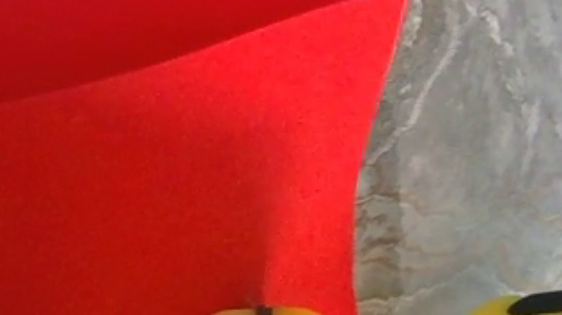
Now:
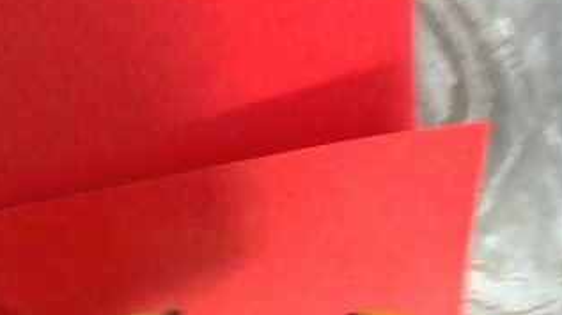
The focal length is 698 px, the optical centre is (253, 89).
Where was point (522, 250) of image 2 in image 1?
[451, 176]
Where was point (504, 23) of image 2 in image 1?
out of view
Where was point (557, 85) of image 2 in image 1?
out of view
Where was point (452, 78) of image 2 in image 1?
out of view
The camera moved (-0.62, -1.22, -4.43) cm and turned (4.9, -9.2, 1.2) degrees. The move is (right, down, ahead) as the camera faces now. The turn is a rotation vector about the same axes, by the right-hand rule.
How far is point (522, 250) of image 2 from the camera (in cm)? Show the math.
Match in image 1: (451, 176)
Lens distortion: small
With the camera's turn undone = (451, 176) rotated by (-4.9, 9.2, -1.2) degrees = (586, 239)
Parallax in x = 586 - 522 = 64 px
Pixels from centre = 586 - 253 = 333 px
Depth = (focal length * move right - pixels from centre * move ahead) / parallax = (698 * (-0.62) - 333 * (-4.43)) / 64 = (-432.76 - (-1475.19)) / 64 = 1042.43 / 64 = 16.3 cm
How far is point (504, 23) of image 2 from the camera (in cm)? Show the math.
Match in image 1: out of view, so can't triangulate
Depth ≈ 15.1 cm
